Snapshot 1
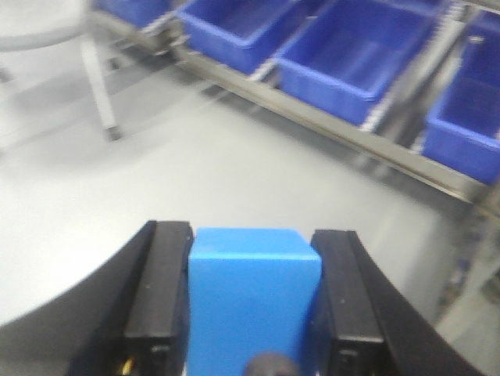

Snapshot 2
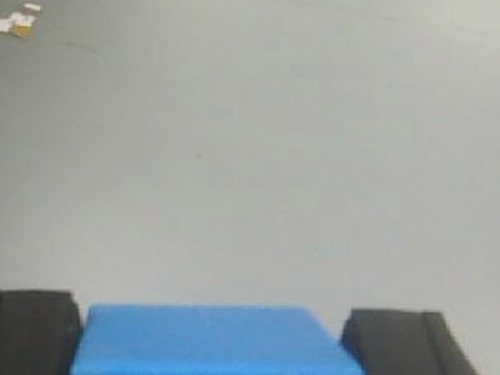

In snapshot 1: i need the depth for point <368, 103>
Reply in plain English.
By my estimate, point <368, 103> is 1.17 metres from the camera.
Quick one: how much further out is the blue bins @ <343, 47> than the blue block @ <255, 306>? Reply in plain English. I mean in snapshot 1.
Behind the blue block @ <255, 306>, at a greater camera distance, sits the blue bins @ <343, 47>, by 1.44 metres.
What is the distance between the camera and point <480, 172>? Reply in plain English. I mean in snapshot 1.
Relative to the camera, point <480, 172> sits at a depth of 1.04 metres.
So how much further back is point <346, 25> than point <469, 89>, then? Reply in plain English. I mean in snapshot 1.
Relative to the camera, point <346, 25> is deeper than point <469, 89> by 0.21 metres.
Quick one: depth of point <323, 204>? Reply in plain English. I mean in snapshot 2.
The scene depth at point <323, 204> is 1.36 metres.
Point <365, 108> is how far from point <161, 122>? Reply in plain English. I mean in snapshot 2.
A straight line from point <161, 122> to point <365, 108> would be 0.35 metres long.
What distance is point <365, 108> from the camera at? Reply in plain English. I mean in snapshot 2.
The z-distance from the camera to point <365, 108> is 1.51 metres.
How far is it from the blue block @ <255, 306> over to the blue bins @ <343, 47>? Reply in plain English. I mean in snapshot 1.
The Euclidean distance from the blue block @ <255, 306> to the blue bins @ <343, 47> measures 1.59 metres.
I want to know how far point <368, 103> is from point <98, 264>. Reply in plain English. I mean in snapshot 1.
The segment joining point <368, 103> and point <98, 264> has a length of 0.94 metres.
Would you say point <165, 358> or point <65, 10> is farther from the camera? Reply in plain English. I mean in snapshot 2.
Looking at point <165, 358> and point <65, 10>, the one further back is point <65, 10>.
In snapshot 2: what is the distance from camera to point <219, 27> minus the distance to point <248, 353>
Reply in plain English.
Subtracting the depth of point <248, 353> from that of point <219, 27> gives 1.53 metres.
